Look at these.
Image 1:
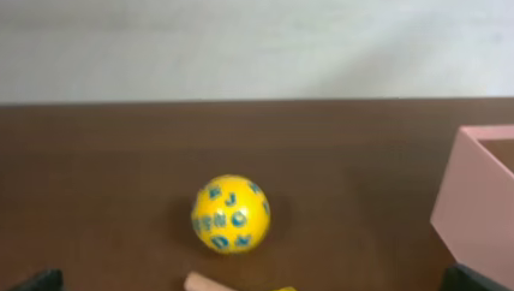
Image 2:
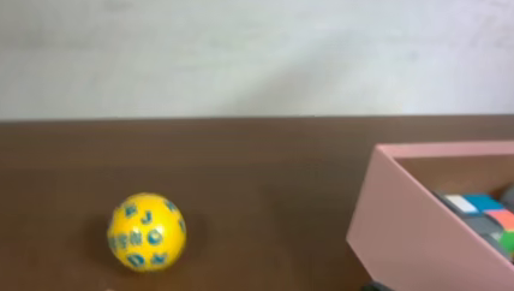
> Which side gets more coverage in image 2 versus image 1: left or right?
Right
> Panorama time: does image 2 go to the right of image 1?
Yes
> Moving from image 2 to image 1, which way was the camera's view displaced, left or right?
Left
